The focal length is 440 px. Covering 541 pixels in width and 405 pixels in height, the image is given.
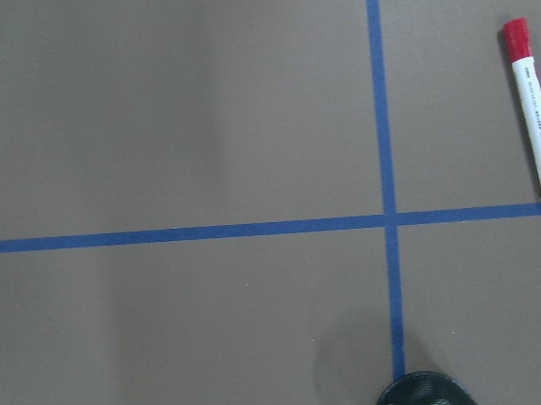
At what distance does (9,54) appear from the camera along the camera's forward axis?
35.8 cm

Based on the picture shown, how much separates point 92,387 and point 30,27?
0.297 metres

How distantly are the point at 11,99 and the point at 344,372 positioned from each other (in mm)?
347

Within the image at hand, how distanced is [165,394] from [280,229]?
0.532 ft

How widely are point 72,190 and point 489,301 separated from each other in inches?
13.60

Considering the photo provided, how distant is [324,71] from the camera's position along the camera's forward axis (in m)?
0.349

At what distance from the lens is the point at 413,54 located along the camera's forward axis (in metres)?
0.346

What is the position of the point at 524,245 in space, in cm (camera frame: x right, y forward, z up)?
(20.1, 34.1, -3.4)

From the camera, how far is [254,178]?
1.147ft

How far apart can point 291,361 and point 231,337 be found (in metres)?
0.052

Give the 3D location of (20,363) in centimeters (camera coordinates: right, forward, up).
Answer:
(-20.4, 35.5, -13.1)

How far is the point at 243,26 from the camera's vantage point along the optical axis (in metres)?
0.352

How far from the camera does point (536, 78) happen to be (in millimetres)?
331

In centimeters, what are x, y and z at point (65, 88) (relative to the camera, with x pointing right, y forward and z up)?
(-16.6, 35.6, 9.2)

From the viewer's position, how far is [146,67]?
354 millimetres

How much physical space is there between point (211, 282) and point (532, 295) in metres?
0.255

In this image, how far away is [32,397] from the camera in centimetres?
35.5

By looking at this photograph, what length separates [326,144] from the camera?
0.348m
